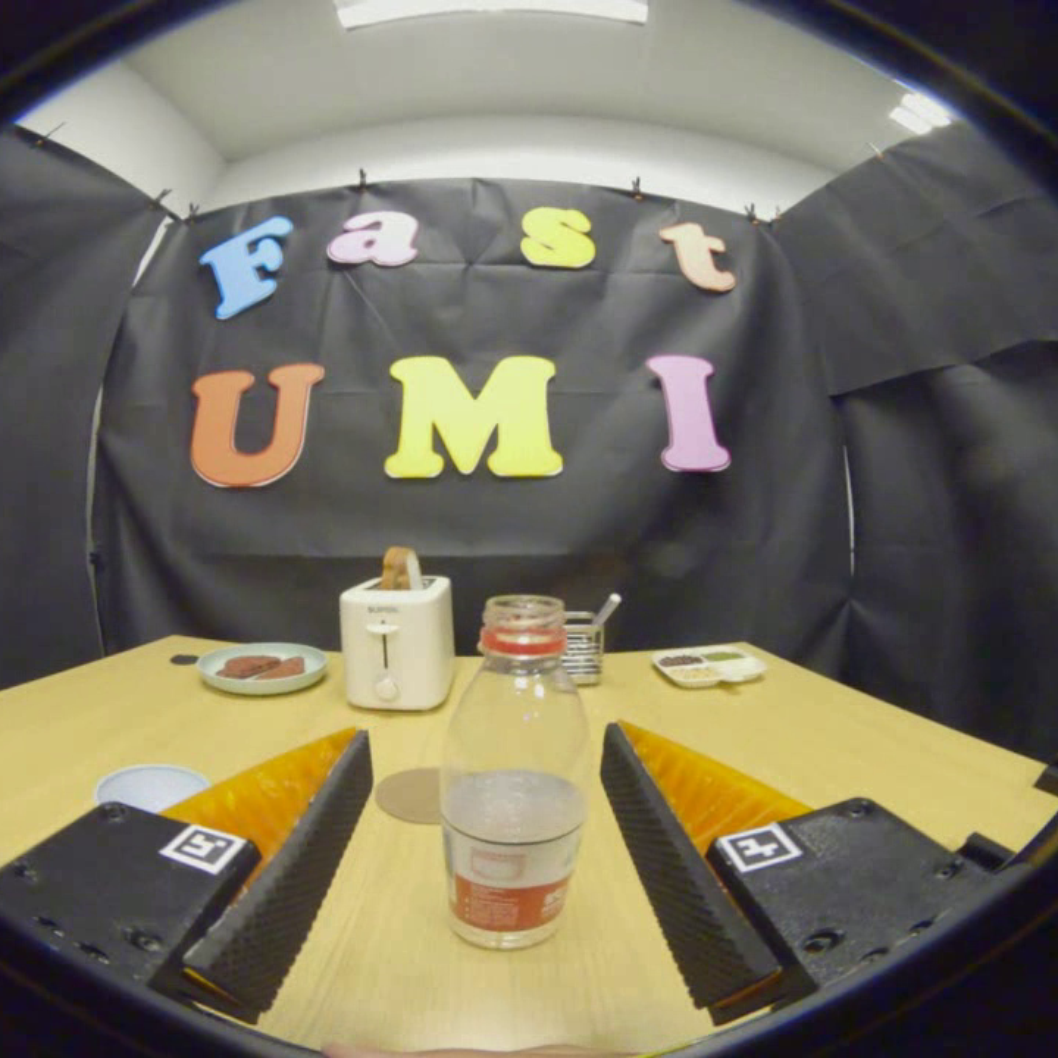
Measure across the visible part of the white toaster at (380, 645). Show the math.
Actual size: about 13.1 cm
Edge pixels: (341, 647), (451, 642)
Size in the image = sqrt((451 - 341)^2 + (647 - 642)^2) = 110 px
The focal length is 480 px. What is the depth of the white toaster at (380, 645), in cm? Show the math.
Depth = focal length * actual size / size in the image = 480 * 13.1 / 110 = 57.2 cm
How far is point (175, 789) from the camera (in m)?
0.203
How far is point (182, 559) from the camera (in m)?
0.892
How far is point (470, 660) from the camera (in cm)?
73.0
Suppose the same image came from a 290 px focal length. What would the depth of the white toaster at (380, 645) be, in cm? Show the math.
Depth = focal length * actual size / size in the image = 290 * 13.1 / 110 = 34.5 cm
